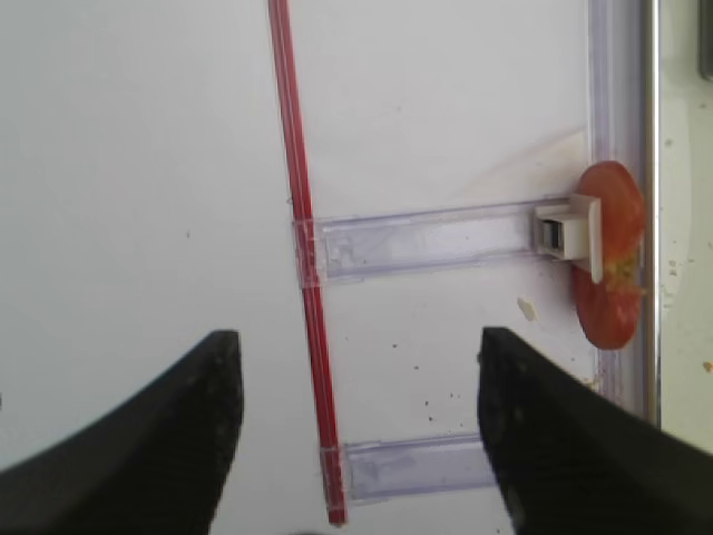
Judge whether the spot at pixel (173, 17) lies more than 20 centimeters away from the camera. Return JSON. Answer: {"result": true}
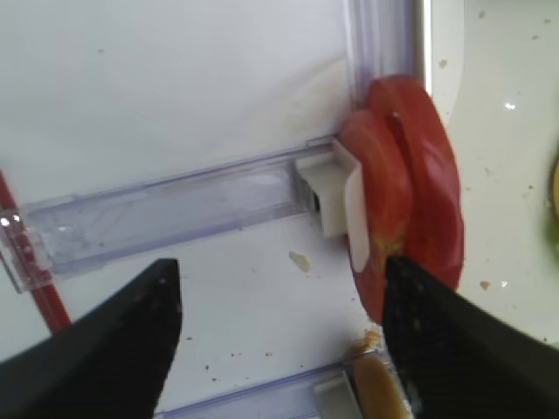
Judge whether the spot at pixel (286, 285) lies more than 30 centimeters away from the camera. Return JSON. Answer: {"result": false}
